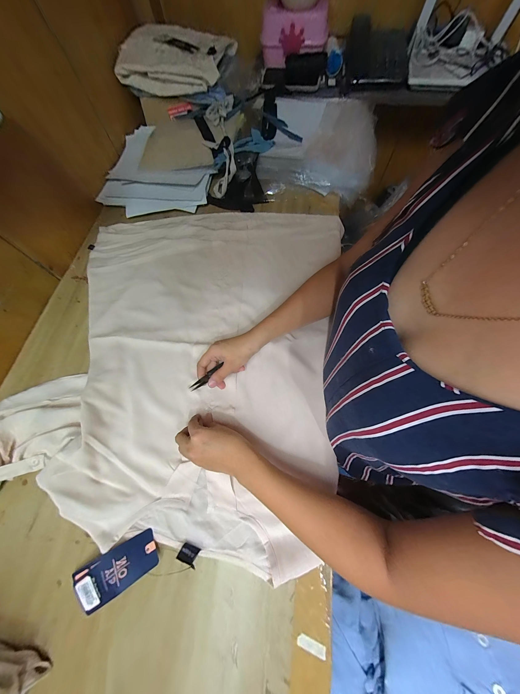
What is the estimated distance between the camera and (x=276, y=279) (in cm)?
47.7

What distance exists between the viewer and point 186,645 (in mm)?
275

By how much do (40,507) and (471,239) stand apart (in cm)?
60.8

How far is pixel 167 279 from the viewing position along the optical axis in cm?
48.0

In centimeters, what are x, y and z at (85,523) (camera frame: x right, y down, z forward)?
(-24.6, 24.8, 31.0)

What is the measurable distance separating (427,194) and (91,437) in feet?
1.646

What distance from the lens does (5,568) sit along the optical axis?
31.3cm

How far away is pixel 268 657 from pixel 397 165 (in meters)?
1.386

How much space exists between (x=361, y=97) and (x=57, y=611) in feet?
3.763

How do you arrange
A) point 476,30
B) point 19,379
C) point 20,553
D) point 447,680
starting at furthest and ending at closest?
point 476,30 → point 19,379 → point 20,553 → point 447,680

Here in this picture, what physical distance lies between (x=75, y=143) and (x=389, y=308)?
3.069 ft

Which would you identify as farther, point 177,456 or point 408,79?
point 408,79

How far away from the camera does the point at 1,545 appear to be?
0.322 meters

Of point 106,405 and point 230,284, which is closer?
point 106,405

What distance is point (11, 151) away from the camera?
0.434 meters

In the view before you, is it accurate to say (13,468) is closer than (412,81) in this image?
Yes

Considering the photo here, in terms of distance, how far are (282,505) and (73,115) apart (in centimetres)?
96.7

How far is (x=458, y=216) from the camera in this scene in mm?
163

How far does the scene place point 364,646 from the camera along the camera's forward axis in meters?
0.314

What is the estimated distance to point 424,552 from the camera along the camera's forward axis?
18.7 cm

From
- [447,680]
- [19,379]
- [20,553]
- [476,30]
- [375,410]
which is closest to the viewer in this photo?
[375,410]

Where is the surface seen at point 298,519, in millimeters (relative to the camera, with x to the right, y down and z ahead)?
(42, 192, 246)

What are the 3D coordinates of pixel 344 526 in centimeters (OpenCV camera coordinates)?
(8.9, 18.8, 23.2)
